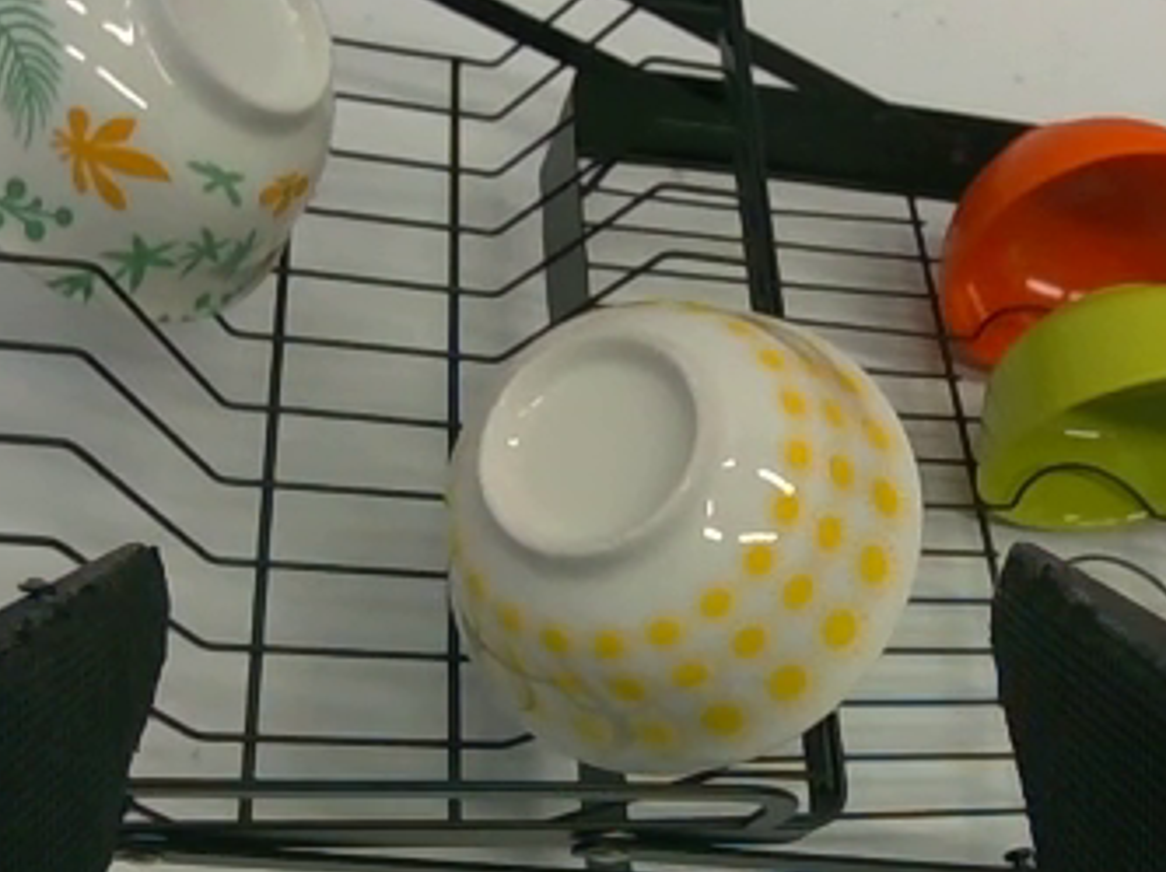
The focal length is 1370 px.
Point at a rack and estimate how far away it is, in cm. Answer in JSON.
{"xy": [572, 134], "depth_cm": 45.2}
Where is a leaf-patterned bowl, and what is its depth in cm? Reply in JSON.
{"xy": [106, 47], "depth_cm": 27.2}
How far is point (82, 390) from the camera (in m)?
0.43
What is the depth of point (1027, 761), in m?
0.14
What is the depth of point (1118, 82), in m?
0.66
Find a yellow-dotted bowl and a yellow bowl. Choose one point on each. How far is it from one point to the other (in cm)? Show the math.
Yellow-dotted bowl: at (681, 495), depth ≈ 25.9 cm
Yellow bowl: at (1143, 404), depth ≈ 44.0 cm
Difference in the image plane ≈ 15.6 cm
Depth difference = 44.0 - 25.9 = 18.1 cm
Distance = √(difference in the image plane² + depth difference²) = √(15.6² + 18.1²) = 23.9 cm
